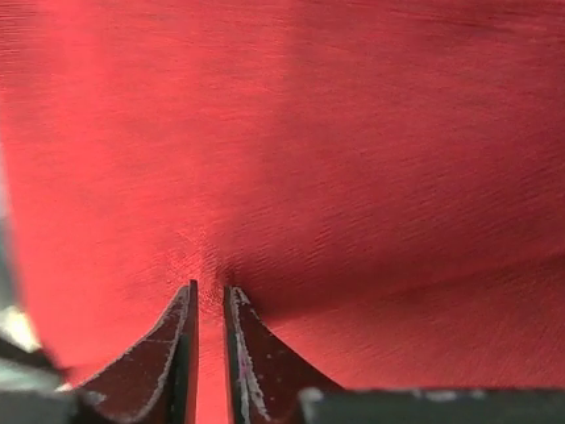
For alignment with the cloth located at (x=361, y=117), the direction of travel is right.
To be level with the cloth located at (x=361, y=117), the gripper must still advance 1.7 cm.
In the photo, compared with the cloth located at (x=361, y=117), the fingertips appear lower.
